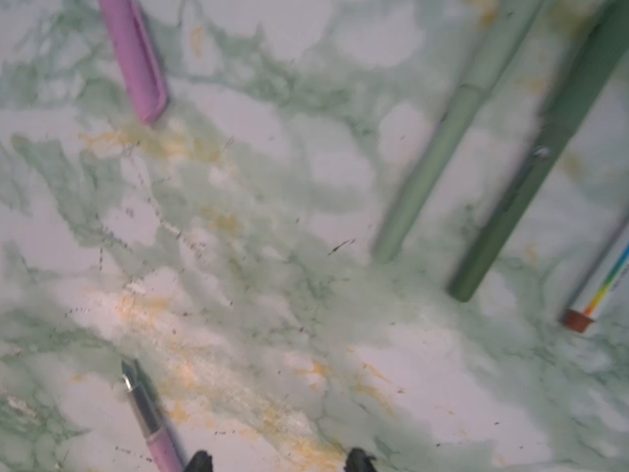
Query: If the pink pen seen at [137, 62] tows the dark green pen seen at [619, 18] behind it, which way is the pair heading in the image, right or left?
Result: Left
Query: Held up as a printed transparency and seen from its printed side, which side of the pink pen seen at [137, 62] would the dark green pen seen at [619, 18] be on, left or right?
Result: Right
